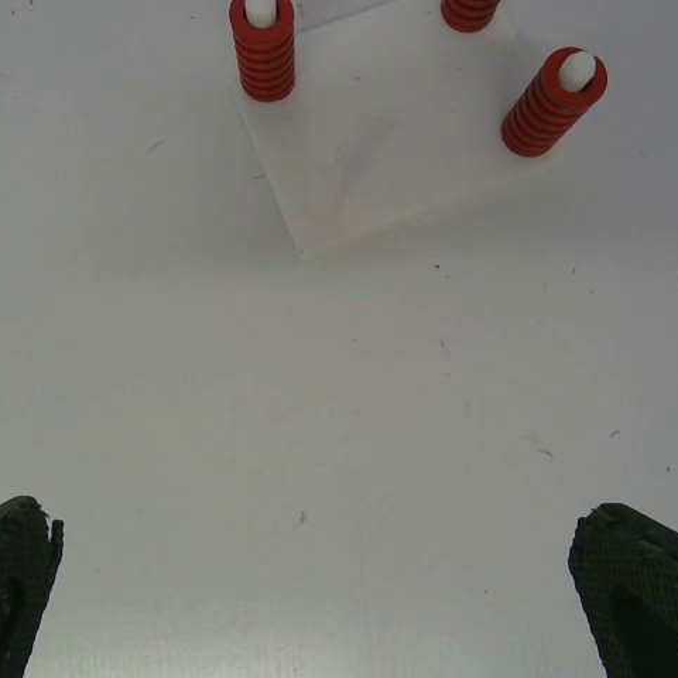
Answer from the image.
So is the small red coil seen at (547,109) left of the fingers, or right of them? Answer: right
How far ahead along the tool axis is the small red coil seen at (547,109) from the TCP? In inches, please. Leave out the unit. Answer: 8.2
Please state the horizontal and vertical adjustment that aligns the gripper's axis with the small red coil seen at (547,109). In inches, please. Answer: 4.5 right and 2.2 up
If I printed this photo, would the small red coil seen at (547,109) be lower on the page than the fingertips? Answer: no
